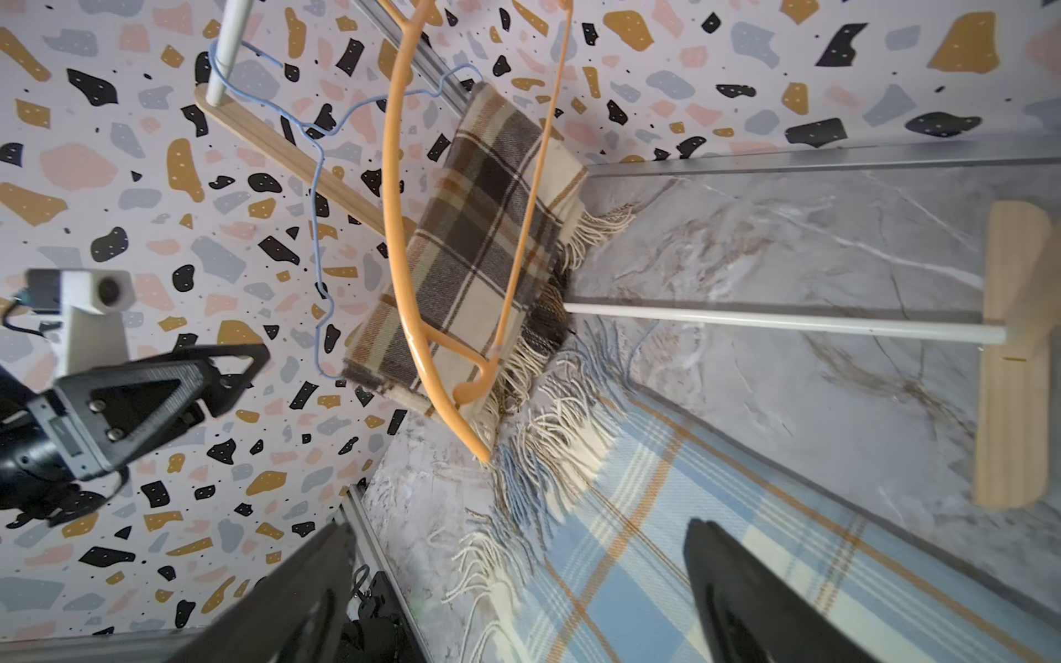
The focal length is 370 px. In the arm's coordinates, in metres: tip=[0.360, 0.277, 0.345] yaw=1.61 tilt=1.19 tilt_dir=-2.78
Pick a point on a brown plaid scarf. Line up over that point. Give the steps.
Brown plaid scarf: pixel (462, 245)
Going straight down, the gripper lands at: (775, 590)
Gap right in the picture ≈ -0.188 m
Gap up in the picture ≈ 0.321 m
Picture right, in the arm's axes = (cos(yaw), sin(yaw)) = (cos(1.61), sin(1.61)) = (-0.039, 0.999)
Picture up, in the arm's axes = (-sin(yaw), cos(yaw)) = (-0.999, -0.039)
Move = gap right * picture right + gap up * picture up = -0.188 * (-0.039, 0.999) + 0.321 * (-0.999, -0.039) = (-0.313, -0.200) m
New position = tip + move = (0.360, 0.277) + (-0.313, -0.200) = (0.047, 0.077) m
Length of the move = sqrt((-0.313)^2 + (-0.200)^2) = 0.371 m
Lined up to begin with (within 0.02 m)? 0.371 >= 0.02, so no
